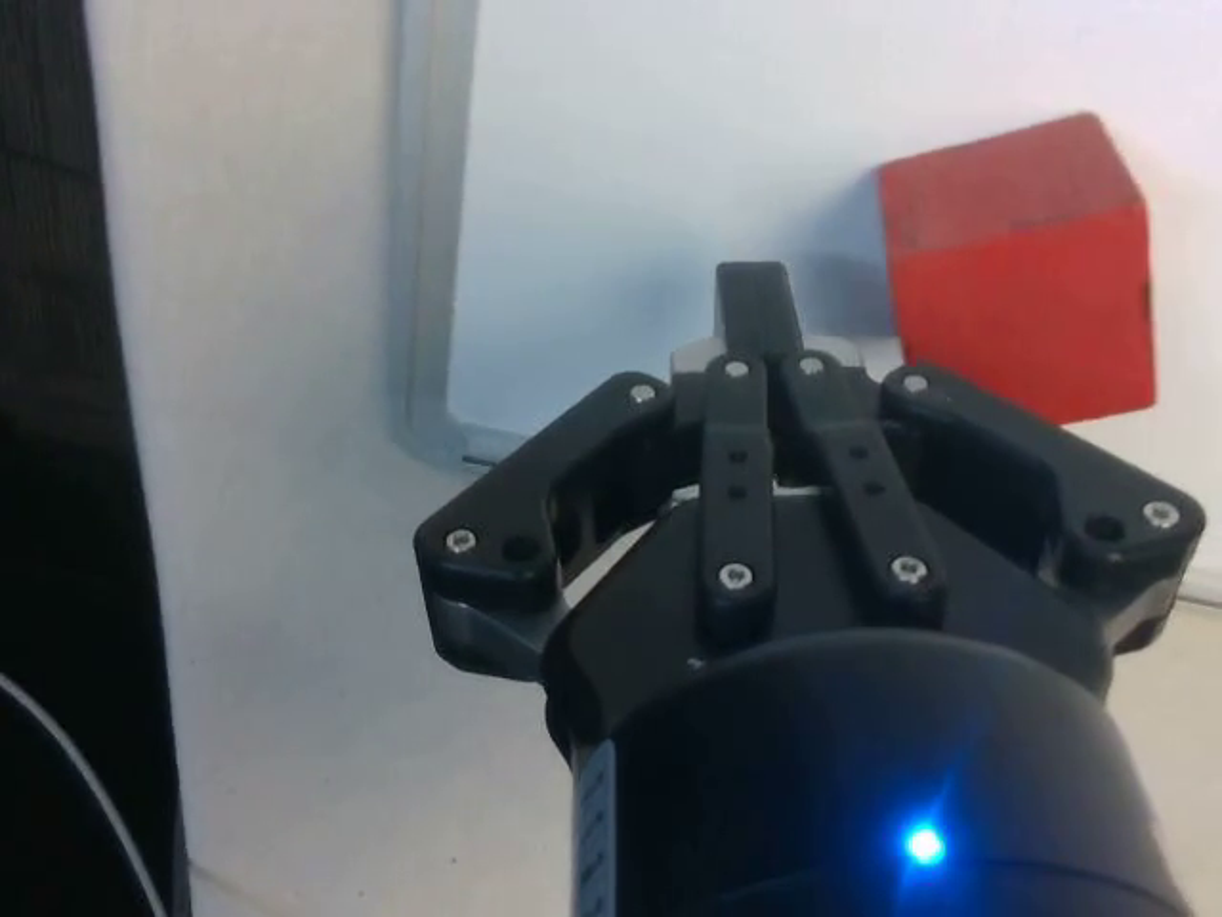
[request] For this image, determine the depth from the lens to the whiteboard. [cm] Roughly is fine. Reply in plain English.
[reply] The whiteboard sits 29 centimetres from the camera.
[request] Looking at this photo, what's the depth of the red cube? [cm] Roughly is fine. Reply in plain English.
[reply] Measured from the camera, the red cube is 23 centimetres away.
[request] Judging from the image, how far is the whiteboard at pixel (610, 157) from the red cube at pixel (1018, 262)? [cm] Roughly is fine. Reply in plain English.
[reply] As the crow flies, the whiteboard at pixel (610, 157) to the red cube at pixel (1018, 262) is 10 centimetres.
